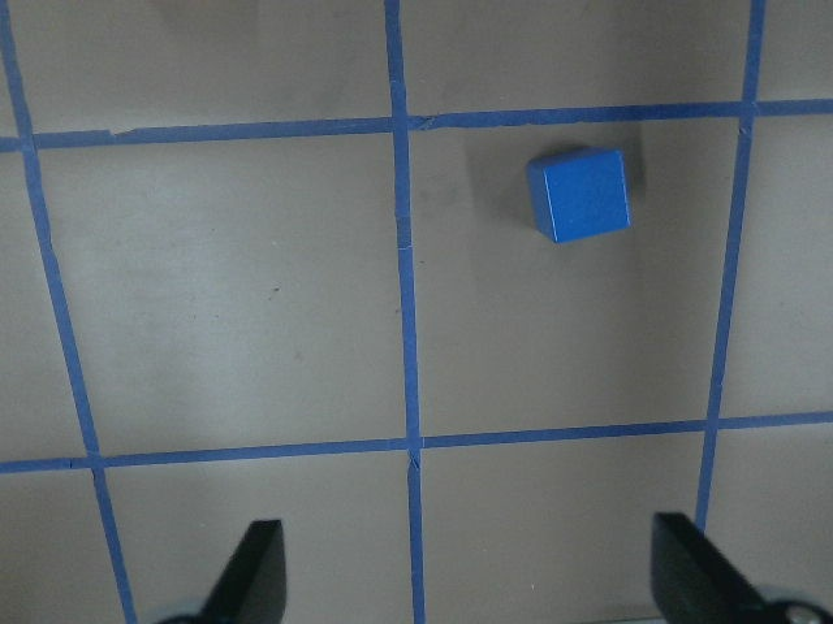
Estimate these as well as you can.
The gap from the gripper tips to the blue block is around 26.4 centimeters.
